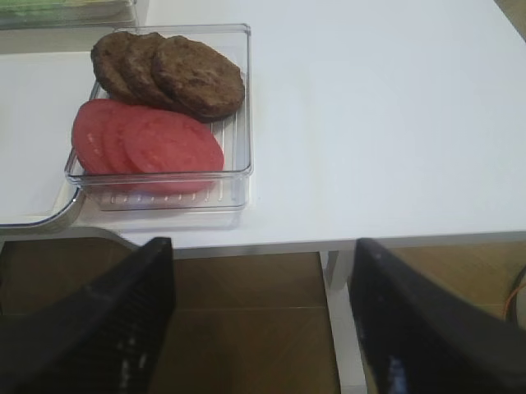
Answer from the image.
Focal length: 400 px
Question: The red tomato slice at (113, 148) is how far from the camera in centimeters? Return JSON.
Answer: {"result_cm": 30.3}

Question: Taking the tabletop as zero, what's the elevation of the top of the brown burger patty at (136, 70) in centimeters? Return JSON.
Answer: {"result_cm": 6.1}

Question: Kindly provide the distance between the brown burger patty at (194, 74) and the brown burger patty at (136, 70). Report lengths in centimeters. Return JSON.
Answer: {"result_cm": 5.1}

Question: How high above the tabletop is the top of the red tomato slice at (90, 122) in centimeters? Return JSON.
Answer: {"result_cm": 5.7}

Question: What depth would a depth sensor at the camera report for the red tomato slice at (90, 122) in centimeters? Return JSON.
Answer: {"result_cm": 31.0}

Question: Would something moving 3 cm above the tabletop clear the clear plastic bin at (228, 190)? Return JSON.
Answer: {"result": false}

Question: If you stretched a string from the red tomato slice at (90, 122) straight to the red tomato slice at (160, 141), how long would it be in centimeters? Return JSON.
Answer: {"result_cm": 5.3}

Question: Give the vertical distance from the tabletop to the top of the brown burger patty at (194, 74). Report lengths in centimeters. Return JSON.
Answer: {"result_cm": 5.9}

